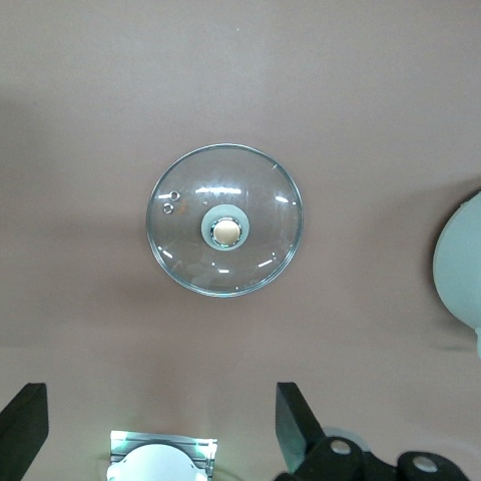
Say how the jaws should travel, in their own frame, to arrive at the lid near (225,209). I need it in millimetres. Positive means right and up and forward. [67, 77, 426]
